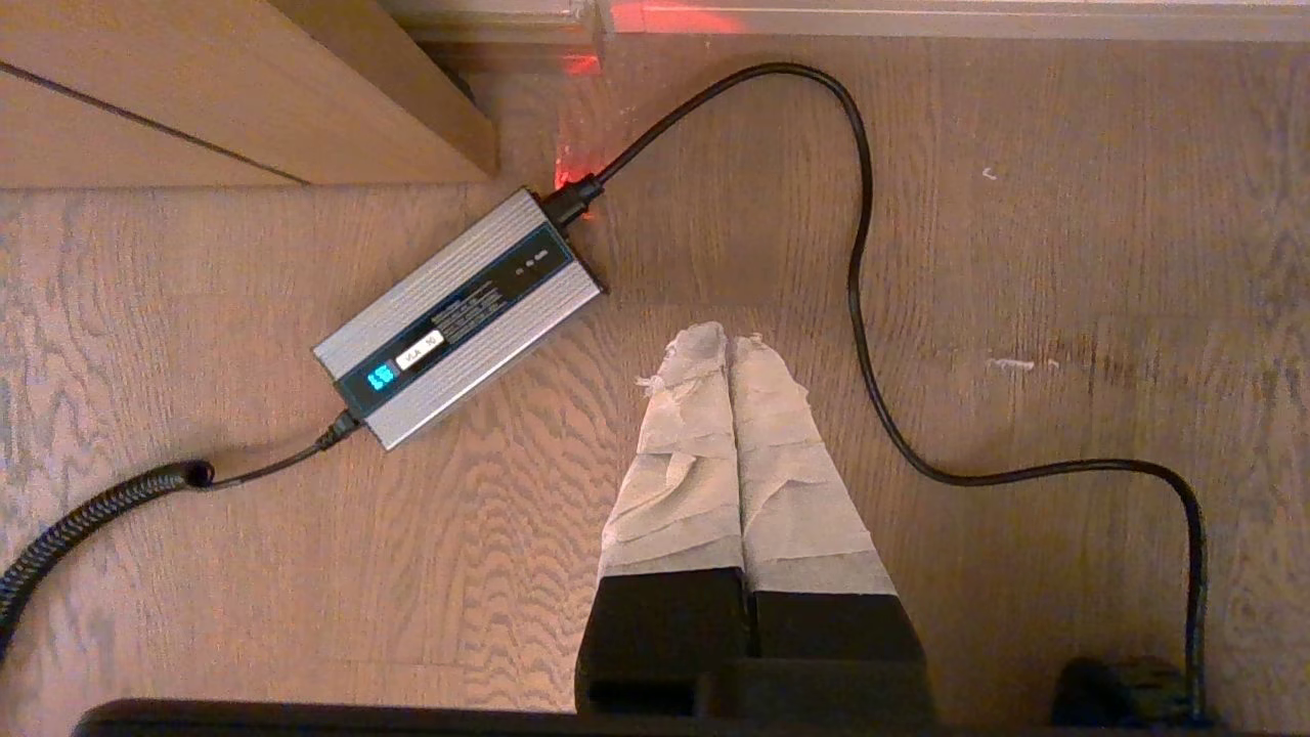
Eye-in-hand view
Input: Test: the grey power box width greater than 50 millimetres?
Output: Yes.
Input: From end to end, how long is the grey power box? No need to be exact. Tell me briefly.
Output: A ruler laid along the grey power box would read about 212 millimetres.
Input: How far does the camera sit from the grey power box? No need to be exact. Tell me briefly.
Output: The camera is separated from the grey power box by 506 millimetres.
